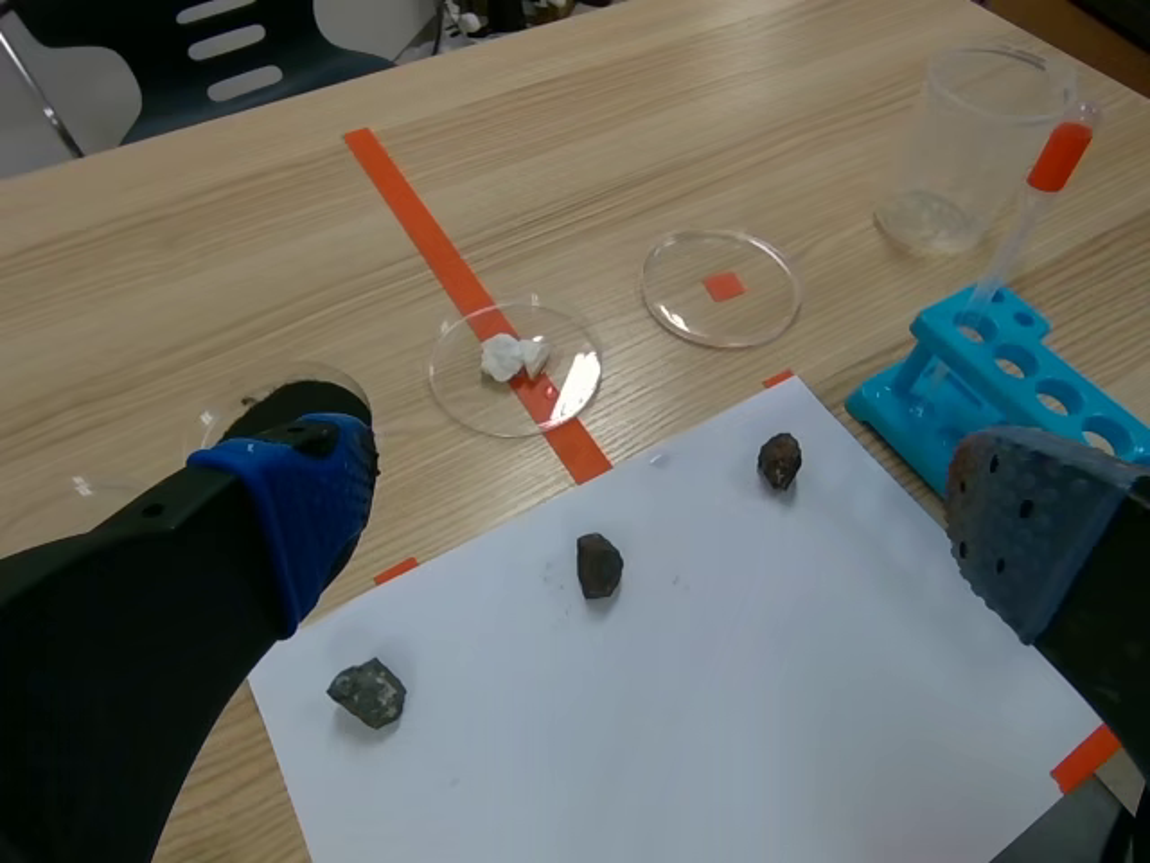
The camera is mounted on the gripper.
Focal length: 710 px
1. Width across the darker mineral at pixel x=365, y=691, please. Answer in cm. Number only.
2.7
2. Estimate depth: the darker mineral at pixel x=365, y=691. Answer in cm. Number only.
26.0
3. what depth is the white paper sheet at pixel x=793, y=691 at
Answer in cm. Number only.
28.2
